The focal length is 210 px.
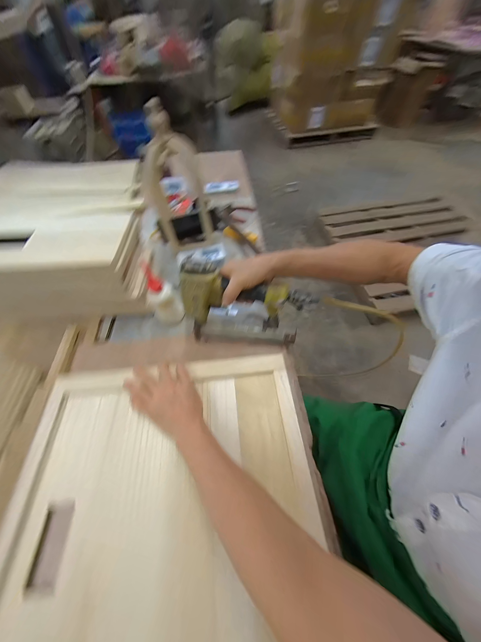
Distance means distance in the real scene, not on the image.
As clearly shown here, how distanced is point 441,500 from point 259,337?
1.030 feet

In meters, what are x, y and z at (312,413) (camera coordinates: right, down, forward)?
(0.157, 0.203, 0.458)

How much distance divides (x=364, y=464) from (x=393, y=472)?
0.081 m

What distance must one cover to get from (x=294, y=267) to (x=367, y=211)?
1.915m

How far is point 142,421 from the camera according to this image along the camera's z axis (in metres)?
0.382

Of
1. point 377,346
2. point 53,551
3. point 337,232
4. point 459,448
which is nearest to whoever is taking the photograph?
point 459,448

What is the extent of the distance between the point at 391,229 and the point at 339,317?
0.999 m

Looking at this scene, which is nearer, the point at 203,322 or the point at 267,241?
the point at 203,322

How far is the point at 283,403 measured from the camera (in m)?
0.385

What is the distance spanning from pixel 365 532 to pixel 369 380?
88.4cm

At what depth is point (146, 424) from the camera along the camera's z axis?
14.95 inches

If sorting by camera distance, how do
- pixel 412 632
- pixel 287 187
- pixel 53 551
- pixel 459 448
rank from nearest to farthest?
pixel 412 632 < pixel 459 448 < pixel 53 551 < pixel 287 187

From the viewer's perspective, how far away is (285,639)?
15.2 cm

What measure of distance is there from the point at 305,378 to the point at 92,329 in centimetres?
95.3

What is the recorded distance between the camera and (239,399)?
39.0 cm

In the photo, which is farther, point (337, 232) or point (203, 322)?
point (337, 232)

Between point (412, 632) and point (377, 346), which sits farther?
point (377, 346)

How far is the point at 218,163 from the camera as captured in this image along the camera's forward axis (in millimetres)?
851

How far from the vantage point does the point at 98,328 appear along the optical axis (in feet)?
1.635

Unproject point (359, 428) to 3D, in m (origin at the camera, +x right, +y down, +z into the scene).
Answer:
(0.238, 0.215, 0.420)

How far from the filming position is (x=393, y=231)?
165.1cm

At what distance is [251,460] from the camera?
1.075 ft

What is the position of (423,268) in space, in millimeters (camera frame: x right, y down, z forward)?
(241, -68, 275)
